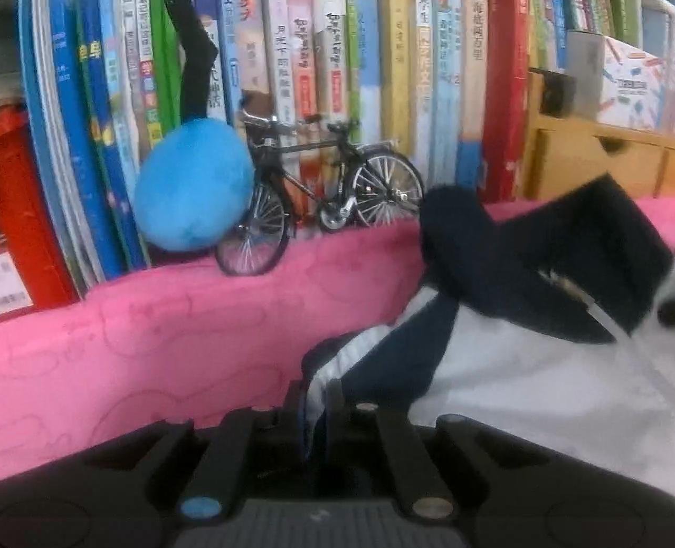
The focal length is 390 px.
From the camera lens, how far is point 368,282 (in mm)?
230

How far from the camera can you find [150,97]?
0.626ft

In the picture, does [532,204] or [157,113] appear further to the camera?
[532,204]

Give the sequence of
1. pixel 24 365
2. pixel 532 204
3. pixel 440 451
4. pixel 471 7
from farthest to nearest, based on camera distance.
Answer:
pixel 532 204 > pixel 471 7 > pixel 24 365 > pixel 440 451

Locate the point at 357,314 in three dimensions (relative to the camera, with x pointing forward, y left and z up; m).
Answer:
(0.210, -0.010, -0.021)

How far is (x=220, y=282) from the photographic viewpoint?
0.23 metres

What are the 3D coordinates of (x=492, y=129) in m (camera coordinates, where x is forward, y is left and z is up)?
(0.299, -0.130, 0.122)

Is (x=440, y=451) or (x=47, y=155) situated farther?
(x=47, y=155)

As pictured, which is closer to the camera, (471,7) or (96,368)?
(96,368)

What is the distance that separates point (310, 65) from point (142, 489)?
0.846 ft

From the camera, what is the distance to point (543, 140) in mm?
288

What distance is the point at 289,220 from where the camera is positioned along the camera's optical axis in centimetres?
25.0

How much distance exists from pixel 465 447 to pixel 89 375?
0.18 m

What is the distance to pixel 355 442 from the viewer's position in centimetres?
9.1

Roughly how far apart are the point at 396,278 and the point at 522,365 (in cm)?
10.4

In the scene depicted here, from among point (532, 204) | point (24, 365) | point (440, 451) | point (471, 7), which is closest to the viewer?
point (440, 451)

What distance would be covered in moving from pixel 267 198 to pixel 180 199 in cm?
6.7

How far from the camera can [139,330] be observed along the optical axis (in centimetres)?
19.4

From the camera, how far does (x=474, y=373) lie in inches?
5.60

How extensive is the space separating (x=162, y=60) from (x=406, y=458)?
0.22m

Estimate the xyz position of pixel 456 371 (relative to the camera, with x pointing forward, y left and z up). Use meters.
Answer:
(0.143, -0.046, -0.036)

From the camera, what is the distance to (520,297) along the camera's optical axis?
166 mm

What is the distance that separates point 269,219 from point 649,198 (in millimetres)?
435
